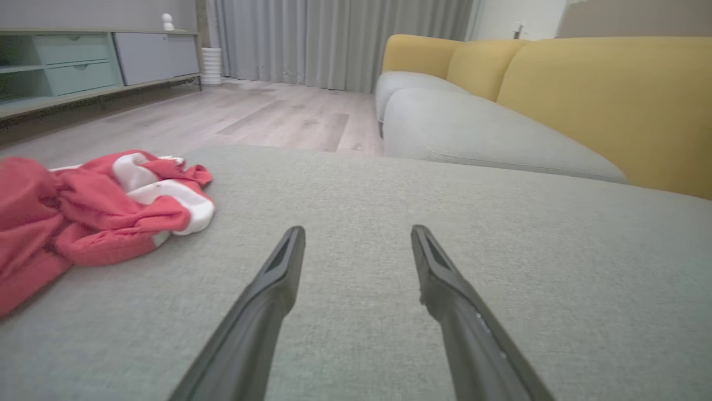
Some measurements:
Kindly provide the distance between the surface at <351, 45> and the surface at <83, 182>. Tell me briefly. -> Around 3.68 m.
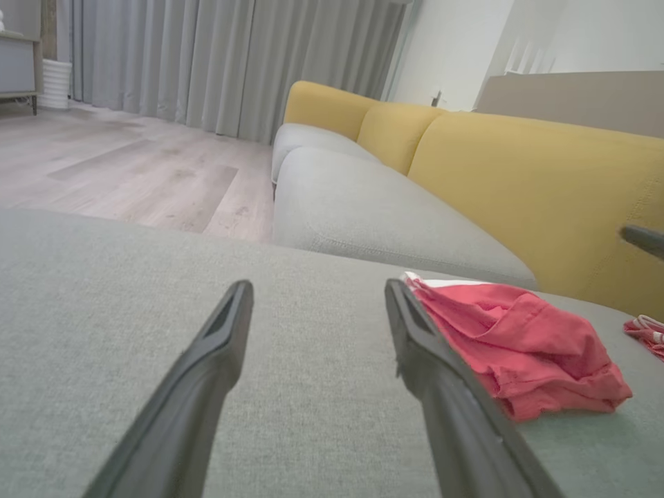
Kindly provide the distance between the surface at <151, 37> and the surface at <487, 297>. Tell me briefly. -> Around 3.86 m.
